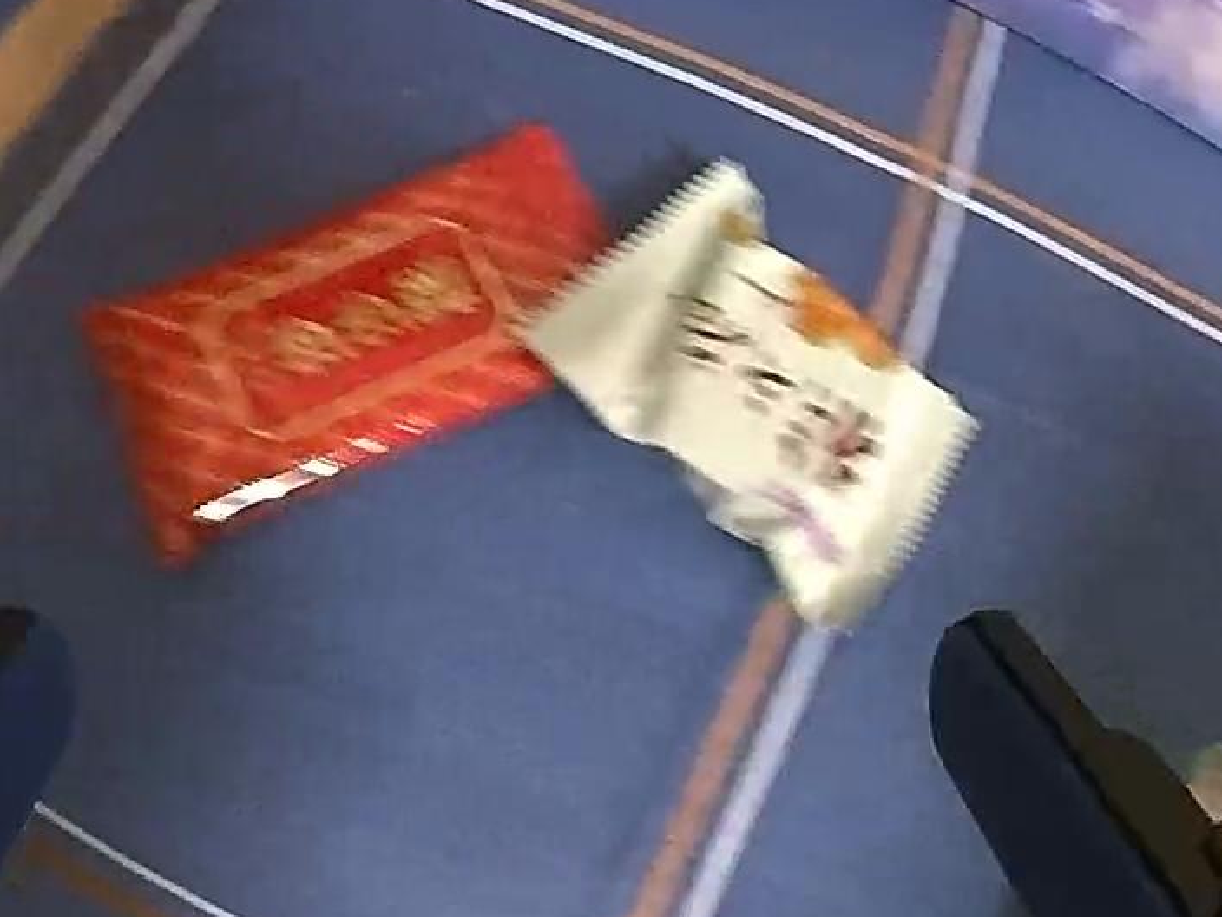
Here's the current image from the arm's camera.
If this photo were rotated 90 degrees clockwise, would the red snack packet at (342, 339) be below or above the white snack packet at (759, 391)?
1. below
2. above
2
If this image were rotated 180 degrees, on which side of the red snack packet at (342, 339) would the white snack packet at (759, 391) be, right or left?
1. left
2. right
1
